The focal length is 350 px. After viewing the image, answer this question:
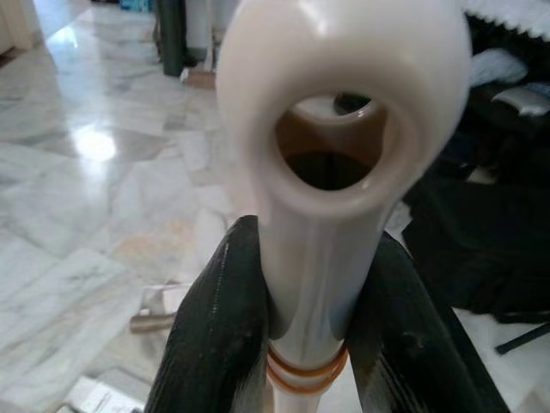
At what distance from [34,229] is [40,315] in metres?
0.32

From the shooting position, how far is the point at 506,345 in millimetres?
907

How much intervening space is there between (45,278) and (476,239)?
1.14 meters

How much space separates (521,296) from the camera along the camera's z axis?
0.94 m

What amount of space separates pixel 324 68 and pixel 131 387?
2.809 ft

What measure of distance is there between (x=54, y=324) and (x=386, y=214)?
1002mm

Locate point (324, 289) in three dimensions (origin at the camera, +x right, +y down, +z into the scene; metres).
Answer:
(0.008, 0.015, 0.063)

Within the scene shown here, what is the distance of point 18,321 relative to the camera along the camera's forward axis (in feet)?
2.74

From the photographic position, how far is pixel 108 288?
3.034ft

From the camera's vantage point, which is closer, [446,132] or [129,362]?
[446,132]

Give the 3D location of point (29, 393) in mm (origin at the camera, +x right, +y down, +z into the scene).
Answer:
(-519, 394, 730)

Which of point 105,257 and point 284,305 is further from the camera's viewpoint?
point 105,257

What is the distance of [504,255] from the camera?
883 millimetres

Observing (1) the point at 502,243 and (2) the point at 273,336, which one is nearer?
(2) the point at 273,336

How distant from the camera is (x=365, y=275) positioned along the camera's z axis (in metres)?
0.07

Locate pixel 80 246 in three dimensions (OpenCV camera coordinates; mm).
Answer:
(-581, 122, 1022)

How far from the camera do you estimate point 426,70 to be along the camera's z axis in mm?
53

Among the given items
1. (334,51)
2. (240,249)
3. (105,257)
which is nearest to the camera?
(334,51)

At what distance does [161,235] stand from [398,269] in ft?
3.60

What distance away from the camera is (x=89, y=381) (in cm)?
72.5

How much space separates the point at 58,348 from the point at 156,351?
0.723ft

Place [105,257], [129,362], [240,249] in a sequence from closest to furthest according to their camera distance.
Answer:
1. [240,249]
2. [129,362]
3. [105,257]

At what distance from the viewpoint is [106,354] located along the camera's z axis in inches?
31.49
